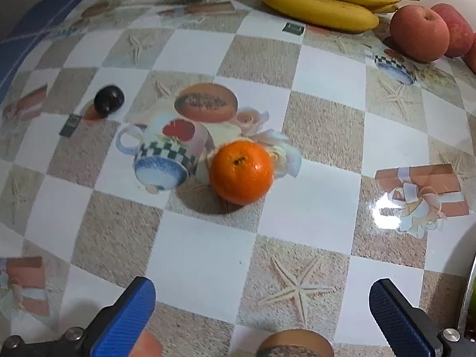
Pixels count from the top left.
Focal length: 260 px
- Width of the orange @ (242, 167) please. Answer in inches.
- ~1.5 in
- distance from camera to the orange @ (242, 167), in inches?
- ~5.8 in
